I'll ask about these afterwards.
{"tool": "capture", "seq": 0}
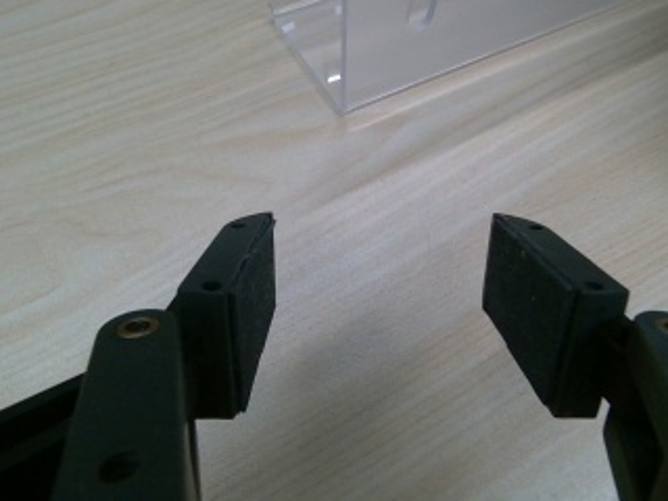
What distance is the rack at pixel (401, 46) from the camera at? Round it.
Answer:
Maybe 15 centimetres.
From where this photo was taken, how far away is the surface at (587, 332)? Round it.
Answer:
7 centimetres.
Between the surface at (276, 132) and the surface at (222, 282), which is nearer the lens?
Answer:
The surface at (222, 282) is the nearer one.
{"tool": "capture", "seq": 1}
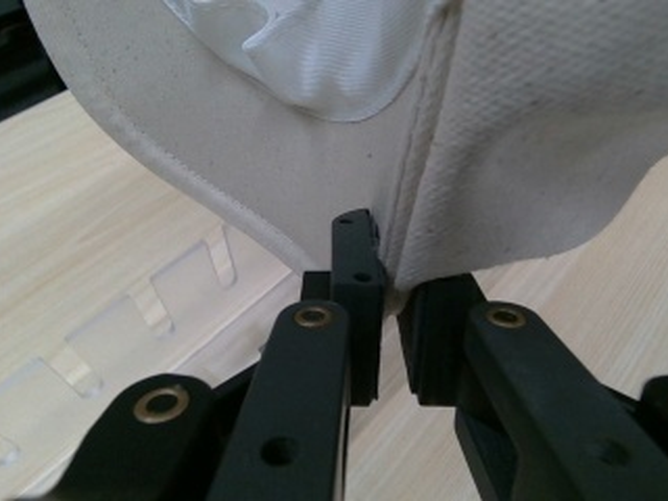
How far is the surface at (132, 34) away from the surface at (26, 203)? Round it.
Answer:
Roughly 22 centimetres in a straight line.
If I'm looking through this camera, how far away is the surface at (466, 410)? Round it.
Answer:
Roughly 8 centimetres from the viewpoint.
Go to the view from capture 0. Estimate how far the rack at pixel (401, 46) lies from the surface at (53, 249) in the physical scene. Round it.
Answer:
Around 13 centimetres.
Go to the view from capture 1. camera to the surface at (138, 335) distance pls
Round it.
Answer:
The surface at (138, 335) sits about 21 centimetres away.
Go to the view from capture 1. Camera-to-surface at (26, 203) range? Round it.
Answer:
About 32 centimetres.
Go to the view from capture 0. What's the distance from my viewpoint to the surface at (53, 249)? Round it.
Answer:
It's about 15 centimetres away.
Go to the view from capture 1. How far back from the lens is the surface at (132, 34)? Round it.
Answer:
Roughly 16 centimetres from the viewpoint.
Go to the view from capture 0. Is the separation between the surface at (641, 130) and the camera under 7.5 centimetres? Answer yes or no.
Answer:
No
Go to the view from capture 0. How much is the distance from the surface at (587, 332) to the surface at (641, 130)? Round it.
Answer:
It comes to 14 centimetres.
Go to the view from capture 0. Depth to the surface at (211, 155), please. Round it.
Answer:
Maybe 16 centimetres.
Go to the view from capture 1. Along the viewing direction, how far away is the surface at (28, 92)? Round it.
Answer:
Depth: 150 centimetres.
